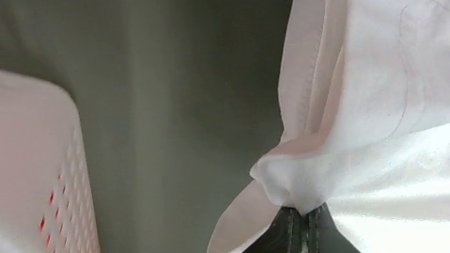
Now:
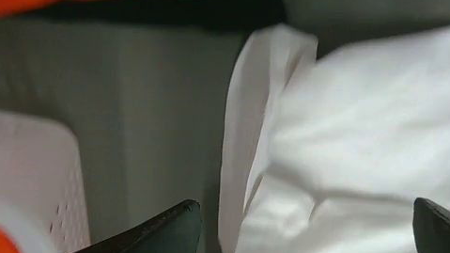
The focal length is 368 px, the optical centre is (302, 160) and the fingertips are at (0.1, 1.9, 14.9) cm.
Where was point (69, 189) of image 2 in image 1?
[67, 167]
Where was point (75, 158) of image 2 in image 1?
[74, 128]
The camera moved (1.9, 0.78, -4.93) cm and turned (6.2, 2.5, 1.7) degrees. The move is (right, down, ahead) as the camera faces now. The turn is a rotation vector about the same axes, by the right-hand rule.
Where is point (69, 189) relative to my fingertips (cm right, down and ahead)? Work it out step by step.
Match in image 1: (67, 167)
Lens distortion: small
Without the rotation = (67, 167) rotated by (-6.2, -2.5, -1.7) degrees = (42, 215)
Parallax in x = 42 - 69 = -27 px
Pixels from centre = 42 - 302 = -260 px
Depth = (focal length * move right - pixels from centre * move ahead) / parallax = (368 * 1.9 - (-260) * (-4.93)) / (-27) = (699.2 - 1281.8) / (-27) = -582.6 / (-27) = 21.6 cm
Right of the camera ≈ -13.9 cm
Down from the camera ≈ 1.7 cm
From the fingertips = (right, down, depth) - fingertips = (-13.9, 1.7, 21.6) - (0.1, 1.9, 14.9) = (-14.0, -0.2, 6.7) cm
Between the fingers? no
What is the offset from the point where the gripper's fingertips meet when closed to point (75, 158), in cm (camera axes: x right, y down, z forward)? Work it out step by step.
Match in image 1: (74, 128)
Lens distortion: small
Without the rotation = (74, 128) rotated by (-6.2, -2.5, -1.7) degrees = (51, 175)
Parallax in x = 51 - 75 = -24 px
Pixels from centre = 51 - 302 = -251 px
Depth = (focal length * move right - pixels from centre * move ahead) / parallax = (368 * 1.9 - (-251) * (-4.93)) / (-24) = (699.2 - 1237.43) / (-24) = -538.23 / (-24) = 22.4 cm
Right of the camera = (x - centre x) * depth / focal length = (75 - 302) * 22.4 / 368 = -13.8 cm
Down from the camera = (y - centre y) * depth / focal length = (158 - 160) * 22.4 / 368 = -0.1 cm
From the fingertips = (right, down, depth) - fingertips = (-13.8, -0.1, 22.4) - (0.1, 1.9, 14.9) = (-13.9, -2.0, 7.5) cm
Between the fingers? no
